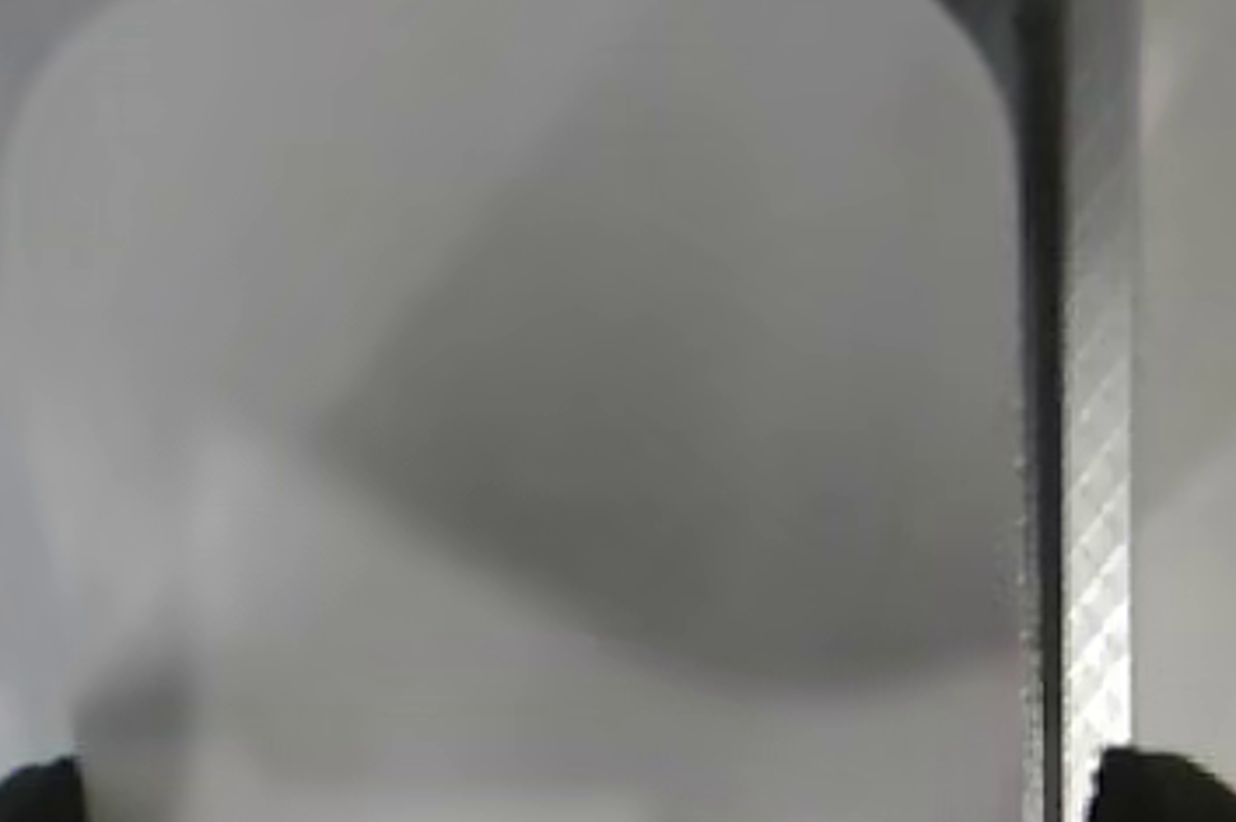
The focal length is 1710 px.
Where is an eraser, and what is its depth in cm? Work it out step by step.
Position in the image: (533, 610)
Edge pixels: (82, 669), (1020, 669)
Apparent size = 1020 − 82 = 938 px
Real size ≈ 5.9 cm
Depth = focal length × real size / apparent size = 1710 × 5.9 / 938 = 10.8 cm
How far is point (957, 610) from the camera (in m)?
0.104
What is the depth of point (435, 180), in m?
0.100
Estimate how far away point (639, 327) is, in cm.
10.1
